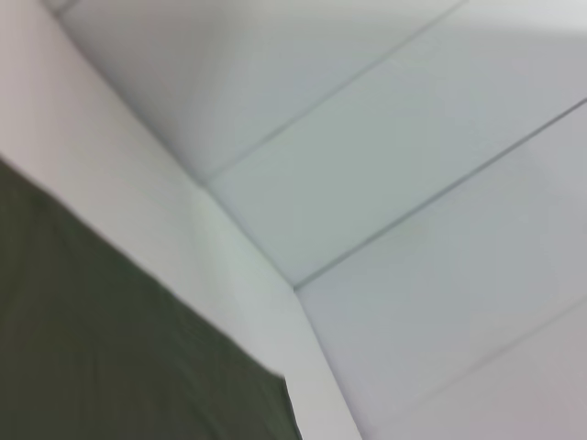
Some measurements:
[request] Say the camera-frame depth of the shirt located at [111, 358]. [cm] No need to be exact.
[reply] ~42cm
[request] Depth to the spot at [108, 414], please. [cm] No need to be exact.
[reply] ~38cm
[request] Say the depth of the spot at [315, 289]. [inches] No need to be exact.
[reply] ~51in
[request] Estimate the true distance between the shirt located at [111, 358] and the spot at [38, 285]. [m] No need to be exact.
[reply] ~0.08m
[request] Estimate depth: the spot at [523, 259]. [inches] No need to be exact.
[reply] ~43in
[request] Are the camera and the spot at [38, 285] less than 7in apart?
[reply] Nope
